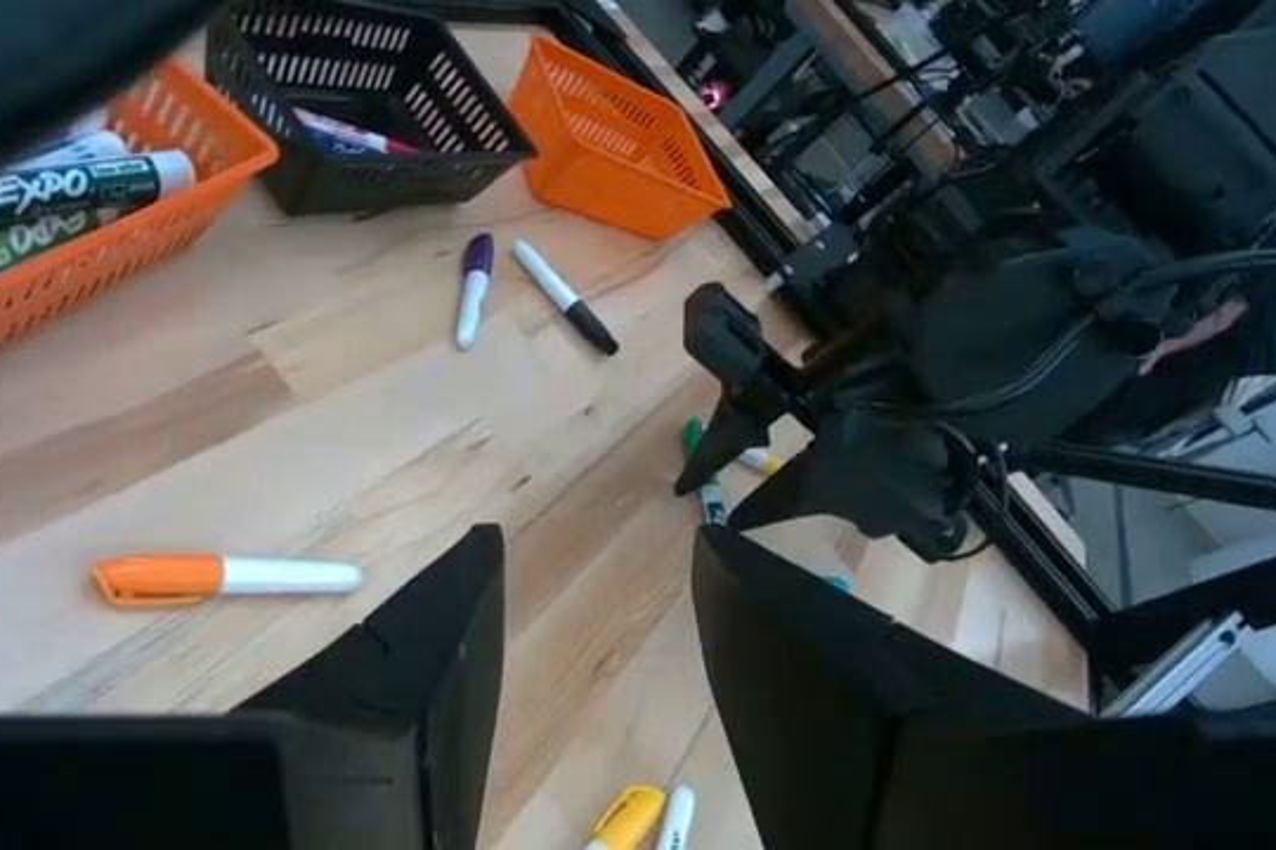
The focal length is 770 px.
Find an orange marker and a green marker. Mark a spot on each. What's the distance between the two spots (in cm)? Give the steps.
Orange marker: at (140, 579), depth ≈ 23.9 cm
Green marker: at (707, 492), depth ≈ 44.7 cm
Offset in the image plane ≈ 22.4 cm
Depth offset = 44.7 - 23.9 = 20.8 cm
Total distance = √(offset in the image plane² + depth offset²) = √(22.4² + 20.8²) = 30.6 cm
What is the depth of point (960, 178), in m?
0.297
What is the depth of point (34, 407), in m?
0.256
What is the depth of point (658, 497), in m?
0.423
